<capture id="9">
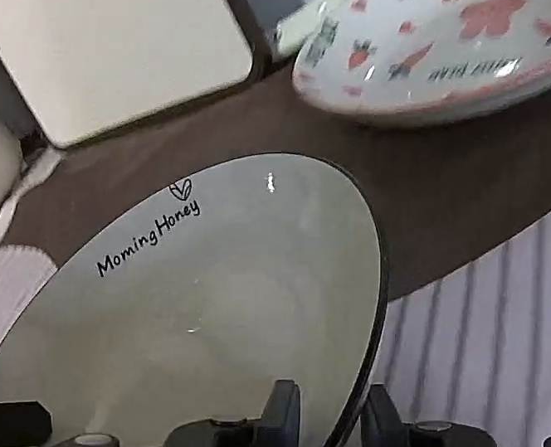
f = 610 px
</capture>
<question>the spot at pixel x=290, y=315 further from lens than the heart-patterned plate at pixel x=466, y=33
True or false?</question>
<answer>false</answer>
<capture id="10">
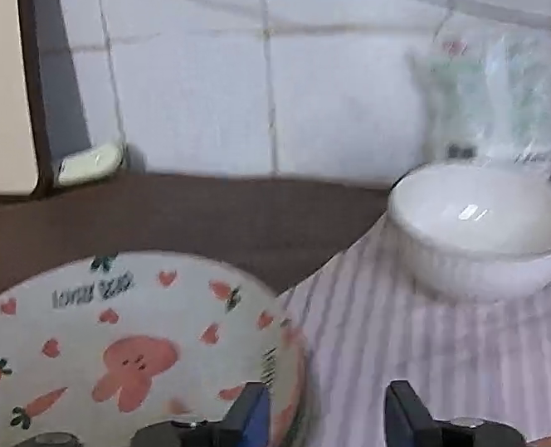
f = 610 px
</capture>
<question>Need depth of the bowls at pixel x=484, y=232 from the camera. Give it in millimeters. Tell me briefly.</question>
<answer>About 393 millimetres.</answer>
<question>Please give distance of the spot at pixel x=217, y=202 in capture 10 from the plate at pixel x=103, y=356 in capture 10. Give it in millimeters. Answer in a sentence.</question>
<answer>They're about 209 millimetres apart.</answer>
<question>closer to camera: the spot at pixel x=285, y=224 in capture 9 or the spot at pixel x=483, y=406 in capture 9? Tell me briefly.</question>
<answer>Should be the spot at pixel x=483, y=406 in capture 9.</answer>
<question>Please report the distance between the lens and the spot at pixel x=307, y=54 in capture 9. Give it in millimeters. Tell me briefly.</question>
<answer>About 355 millimetres from the camera.</answer>
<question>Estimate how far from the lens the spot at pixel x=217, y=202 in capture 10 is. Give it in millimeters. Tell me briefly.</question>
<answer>Roughly 507 millimetres from the viewpoint.</answer>
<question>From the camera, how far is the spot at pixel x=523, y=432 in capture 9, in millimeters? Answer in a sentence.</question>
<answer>I'd estimate 166 millimetres.</answer>
